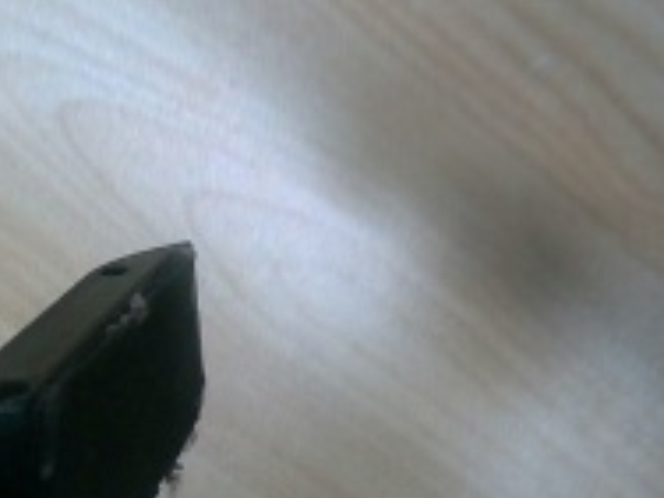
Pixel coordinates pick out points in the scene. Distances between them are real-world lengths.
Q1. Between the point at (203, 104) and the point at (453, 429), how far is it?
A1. 3.3 inches

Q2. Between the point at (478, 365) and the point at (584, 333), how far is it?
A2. 0.9 inches

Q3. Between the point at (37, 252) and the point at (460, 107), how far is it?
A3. 3.6 inches

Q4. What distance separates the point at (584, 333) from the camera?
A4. 5.9 inches

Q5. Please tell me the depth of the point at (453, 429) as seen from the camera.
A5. 6.3 inches

